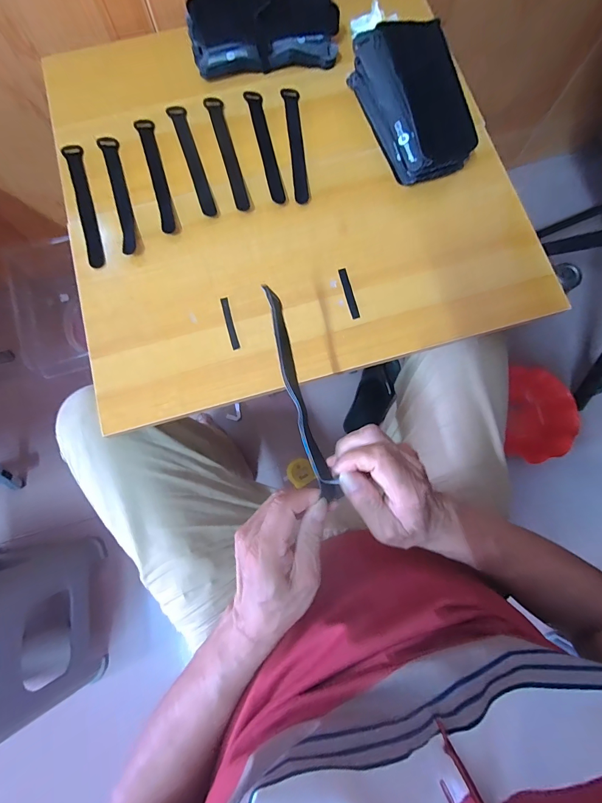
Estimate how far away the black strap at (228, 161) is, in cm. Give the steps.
Endpoints: (211, 98), (247, 211)
Actual size ≈ 16.4 cm
Size in pixels = √((247 - 211)² + (211 - 98)²) = 119 px
Focal length ≈ 350 px
Distance = focal length × actual size / size in pixels = 350 × 16.4 / 119 = 48.2 cm
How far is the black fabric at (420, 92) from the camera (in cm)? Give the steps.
Endpoints: (381, 22), (434, 179)
Actual size ≈ 21.8 cm
Size in pixels = √((434 - 381)² + (179 - 22)²) = 166 px
Distance = focal length × actual size / size in pixels = 350 × 21.8 / 166 = 46.0 cm
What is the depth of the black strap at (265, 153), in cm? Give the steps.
Endpoints: (251, 91), (281, 204)
Actual size ≈ 16.3 cm
Size in pixels = √((281 - 251)² + (204 - 91)²) = 117 px
Distance = focal length × actual size / size in pixels = 350 × 16.3 / 117 = 48.8 cm
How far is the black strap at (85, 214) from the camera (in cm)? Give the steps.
Endpoints: (70, 145), (101, 267)
Actual size ≈ 16.9 cm
Size in pixels = √((101 - 70)² + (267 - 145)²) = 126 px
Distance = focal length × actual size / size in pixels = 350 × 16.9 / 126 = 46.9 cm
